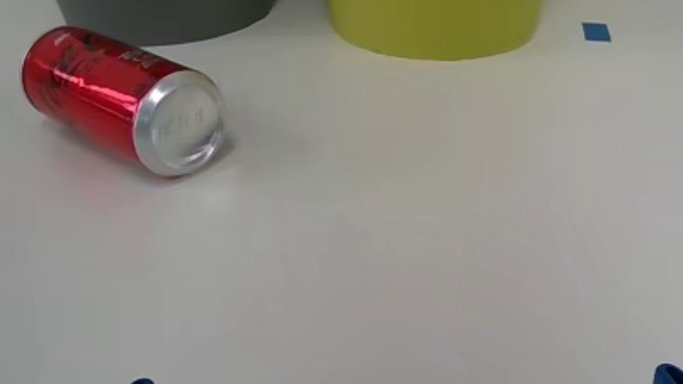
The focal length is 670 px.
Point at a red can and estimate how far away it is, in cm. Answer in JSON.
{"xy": [123, 101], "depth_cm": 30.2}
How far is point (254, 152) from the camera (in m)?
0.350
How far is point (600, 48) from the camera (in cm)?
47.5
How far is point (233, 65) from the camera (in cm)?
44.0
